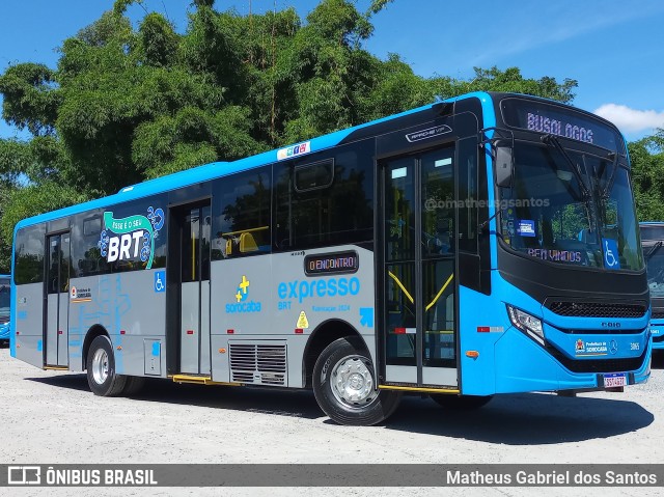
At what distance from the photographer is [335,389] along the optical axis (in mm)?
9141

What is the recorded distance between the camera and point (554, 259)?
24.9 feet

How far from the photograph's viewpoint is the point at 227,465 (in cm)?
703

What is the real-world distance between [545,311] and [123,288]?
7.95 m

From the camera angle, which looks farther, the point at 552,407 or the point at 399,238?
the point at 552,407

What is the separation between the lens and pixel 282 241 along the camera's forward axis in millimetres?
9898

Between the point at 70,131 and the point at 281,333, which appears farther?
the point at 70,131

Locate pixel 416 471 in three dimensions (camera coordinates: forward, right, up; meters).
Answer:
(6.63, 0.74, -1.94)

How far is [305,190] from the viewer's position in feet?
31.6

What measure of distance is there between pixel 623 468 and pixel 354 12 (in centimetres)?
1763

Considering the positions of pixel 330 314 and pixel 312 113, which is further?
pixel 312 113

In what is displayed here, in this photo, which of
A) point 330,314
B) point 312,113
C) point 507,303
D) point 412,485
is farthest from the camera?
point 312,113

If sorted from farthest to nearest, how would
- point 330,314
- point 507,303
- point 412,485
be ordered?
point 330,314 → point 507,303 → point 412,485

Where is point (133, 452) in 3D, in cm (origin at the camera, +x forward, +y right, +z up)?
(772, -202, -207)

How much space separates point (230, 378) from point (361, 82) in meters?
13.1

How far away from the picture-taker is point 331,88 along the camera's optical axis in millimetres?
20375

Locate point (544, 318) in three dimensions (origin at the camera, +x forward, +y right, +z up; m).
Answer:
(7.37, 2.05, -0.67)

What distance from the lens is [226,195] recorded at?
1101 centimetres

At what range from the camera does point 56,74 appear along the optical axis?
26.6 metres

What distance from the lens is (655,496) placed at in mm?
5797

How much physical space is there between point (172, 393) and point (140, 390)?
582 millimetres

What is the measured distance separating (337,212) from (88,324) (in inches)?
266

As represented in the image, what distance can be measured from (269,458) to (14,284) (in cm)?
1122
